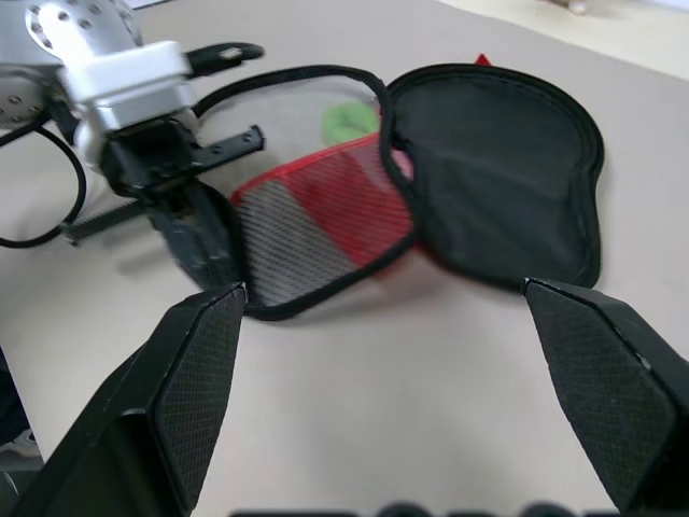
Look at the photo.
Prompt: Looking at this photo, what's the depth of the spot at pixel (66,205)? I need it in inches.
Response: 11.3 inches

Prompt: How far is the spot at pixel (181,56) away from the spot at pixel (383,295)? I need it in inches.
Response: 6.1 inches

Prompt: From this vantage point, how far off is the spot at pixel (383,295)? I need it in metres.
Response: 0.236 metres

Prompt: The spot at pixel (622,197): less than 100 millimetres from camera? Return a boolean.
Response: false

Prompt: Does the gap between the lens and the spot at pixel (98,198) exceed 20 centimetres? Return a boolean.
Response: true

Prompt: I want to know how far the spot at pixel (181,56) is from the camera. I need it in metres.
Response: 0.189 metres

